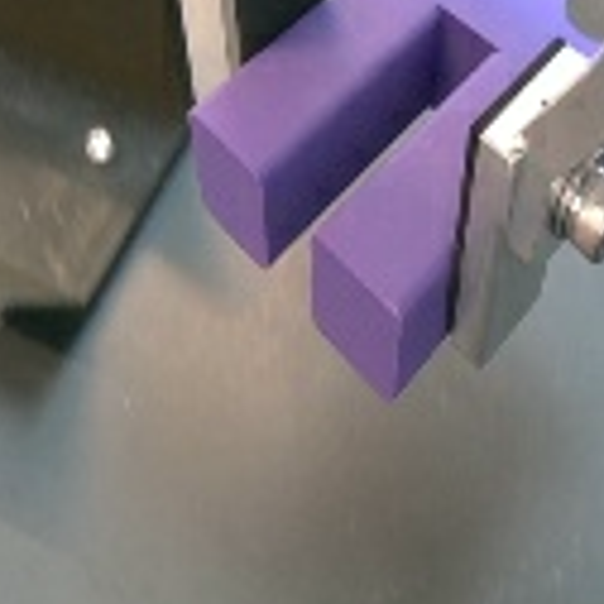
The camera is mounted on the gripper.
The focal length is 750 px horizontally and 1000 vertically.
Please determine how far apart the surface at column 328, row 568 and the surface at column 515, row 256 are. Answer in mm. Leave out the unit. 114
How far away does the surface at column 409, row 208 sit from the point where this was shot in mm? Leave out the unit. 130
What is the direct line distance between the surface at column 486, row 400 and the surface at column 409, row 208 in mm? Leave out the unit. 117
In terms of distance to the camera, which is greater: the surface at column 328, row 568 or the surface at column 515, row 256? surface at column 328, row 568
